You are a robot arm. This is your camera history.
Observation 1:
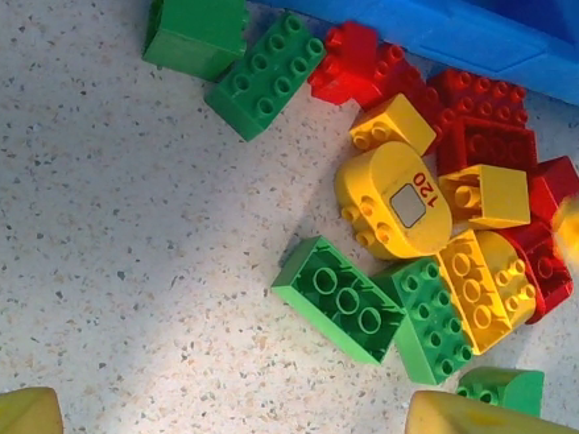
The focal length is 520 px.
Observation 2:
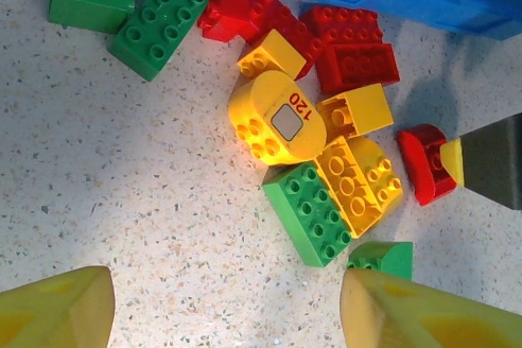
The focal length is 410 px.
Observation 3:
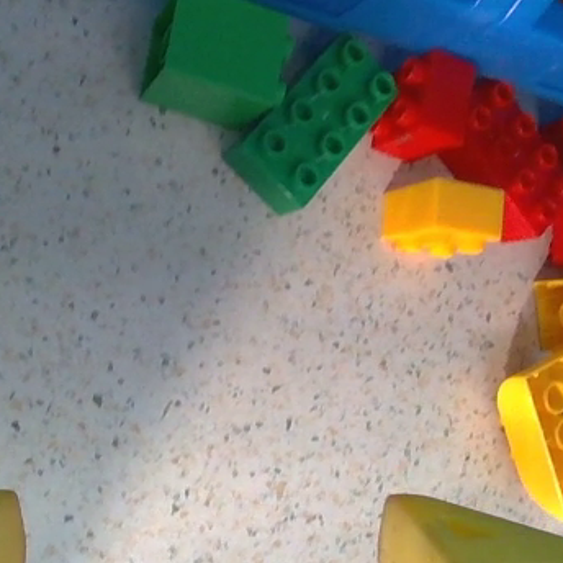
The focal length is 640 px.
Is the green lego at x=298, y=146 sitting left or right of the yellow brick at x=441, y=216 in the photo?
left

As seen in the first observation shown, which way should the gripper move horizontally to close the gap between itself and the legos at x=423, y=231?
right

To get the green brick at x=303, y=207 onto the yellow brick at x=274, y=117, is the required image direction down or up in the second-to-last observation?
up

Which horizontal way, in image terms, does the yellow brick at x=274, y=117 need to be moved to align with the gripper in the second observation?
left

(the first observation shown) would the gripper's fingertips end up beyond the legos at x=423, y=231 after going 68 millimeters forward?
no

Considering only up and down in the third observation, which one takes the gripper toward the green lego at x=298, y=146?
up

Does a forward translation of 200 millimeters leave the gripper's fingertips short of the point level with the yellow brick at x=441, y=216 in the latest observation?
no

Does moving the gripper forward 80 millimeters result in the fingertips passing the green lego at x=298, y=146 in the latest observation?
no

